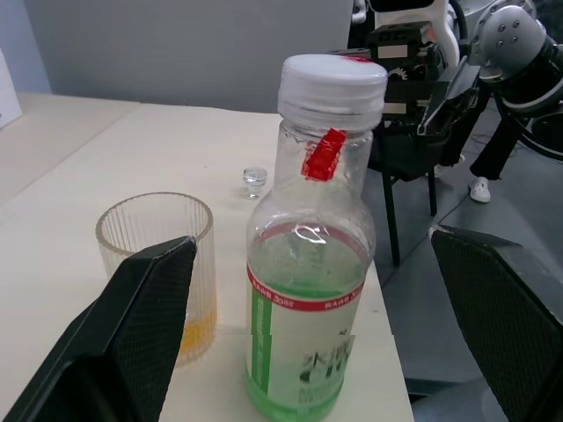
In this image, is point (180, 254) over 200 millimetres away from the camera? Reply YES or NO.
NO
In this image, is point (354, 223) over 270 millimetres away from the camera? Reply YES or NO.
NO
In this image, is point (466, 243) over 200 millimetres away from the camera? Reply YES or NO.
NO
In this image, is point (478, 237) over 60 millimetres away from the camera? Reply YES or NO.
YES
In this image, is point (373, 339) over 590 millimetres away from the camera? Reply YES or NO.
NO
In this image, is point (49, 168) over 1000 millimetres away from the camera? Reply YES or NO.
NO
